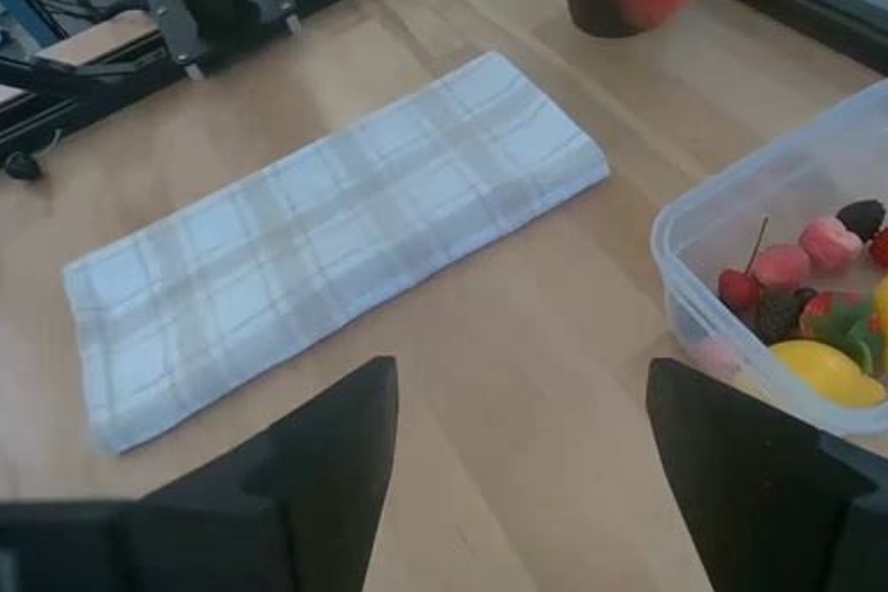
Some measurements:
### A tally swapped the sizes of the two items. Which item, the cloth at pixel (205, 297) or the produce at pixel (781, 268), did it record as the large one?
The produce

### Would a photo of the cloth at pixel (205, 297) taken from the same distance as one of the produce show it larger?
Yes

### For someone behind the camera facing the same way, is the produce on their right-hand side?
Yes

